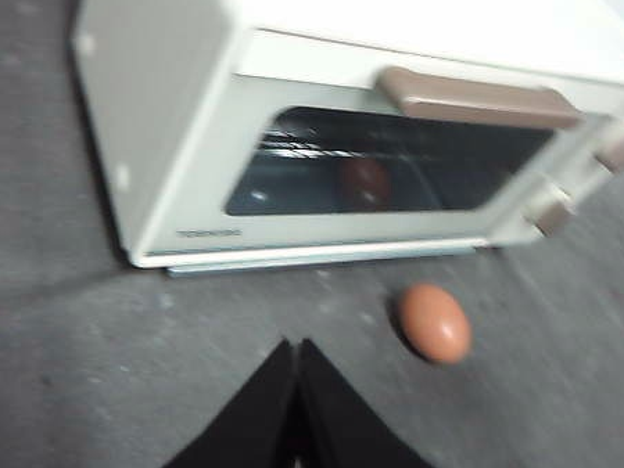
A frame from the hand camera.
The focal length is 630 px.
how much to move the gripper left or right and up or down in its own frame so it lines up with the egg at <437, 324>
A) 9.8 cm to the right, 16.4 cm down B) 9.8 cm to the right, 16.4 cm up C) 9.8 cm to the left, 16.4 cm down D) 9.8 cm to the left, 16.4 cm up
A
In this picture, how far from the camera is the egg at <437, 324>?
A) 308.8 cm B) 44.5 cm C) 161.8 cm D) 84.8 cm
B
